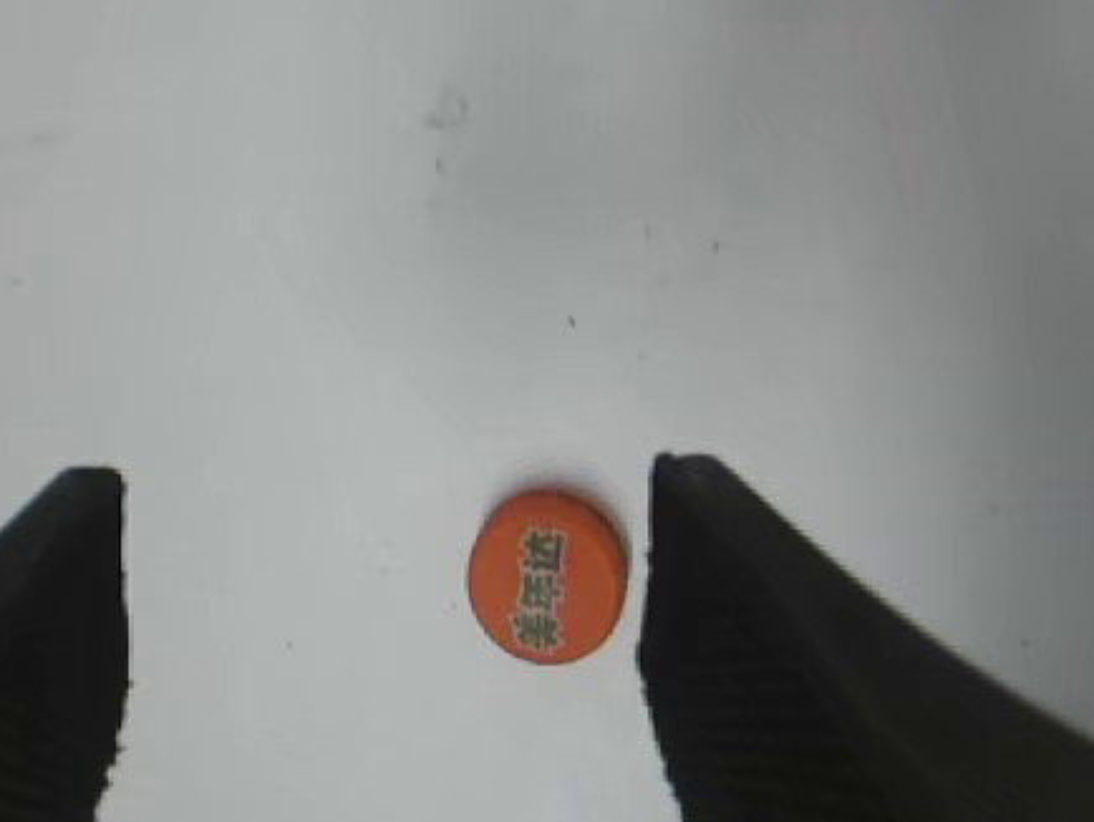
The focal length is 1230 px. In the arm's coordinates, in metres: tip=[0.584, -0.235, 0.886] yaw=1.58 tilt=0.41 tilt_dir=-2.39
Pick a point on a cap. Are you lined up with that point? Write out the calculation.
Cap: at (548, 573)
Spot straight below the gripper: (553, 350)
Offset right in the image ≈ 0.001 m
Offset up in the image ≈ -0.043 m
Image right, in the arm's axes = (cos(yaw), sin(yaw)) = (cos(1.58), sin(1.58)) = (-0.009, 1.000)
Image up, in the arm's axes = (-sin(yaw), cos(yaw)) = (-1.000, -0.009)
Move = offset right × image right + offset up × image up = 0.001 × (-0.009, 1.000) + (-0.043) × (-1.000, -0.009) = (0.043, 0.001) m
Target = tip + move = (0.584, -0.235) + (0.043, 0.001) = (0.627, -0.234) m
Distance to move = √(0.043² + 0.001²) = 0.043 m
Lined up (within 0.02 m)? 0.043 ≥ 0.02, so no
